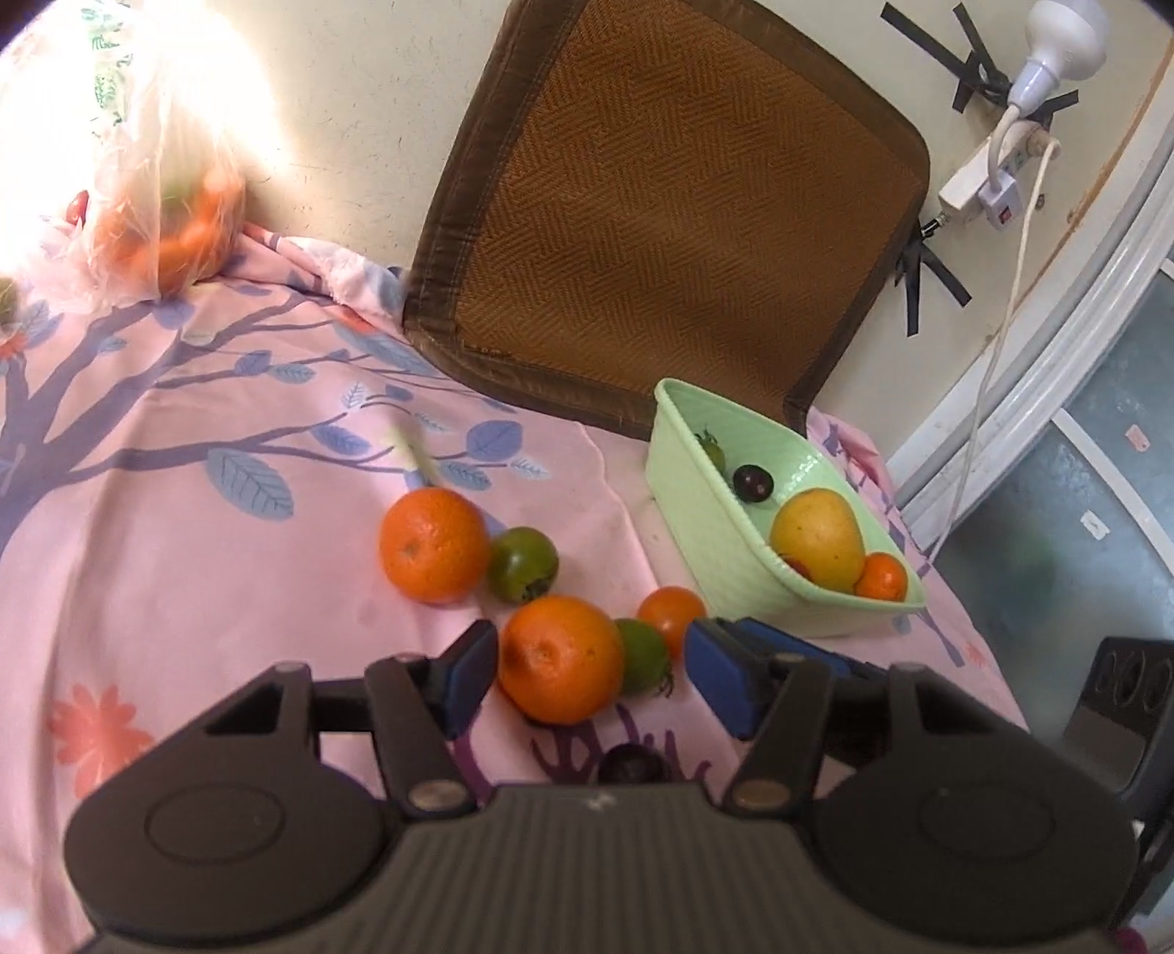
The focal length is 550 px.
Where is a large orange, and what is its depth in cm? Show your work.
Position in the image: (560, 667)
Endpoints: (560, 595), (560, 724)
Size in pixels = 724 - 595 = 129 px
True size ≈ 4.0 cm
Depth = focal length * true size / size in pixels = 550 * 4.0 / 129 = 17.1 cm
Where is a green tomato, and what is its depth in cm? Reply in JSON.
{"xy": [523, 558], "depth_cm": 19.3}
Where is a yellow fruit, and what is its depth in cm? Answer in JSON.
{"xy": [813, 531], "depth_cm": 29.0}
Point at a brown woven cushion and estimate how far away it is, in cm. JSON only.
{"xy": [670, 190], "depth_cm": 33.6}
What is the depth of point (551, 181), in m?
0.314
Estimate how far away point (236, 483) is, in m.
0.168
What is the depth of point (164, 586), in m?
0.126
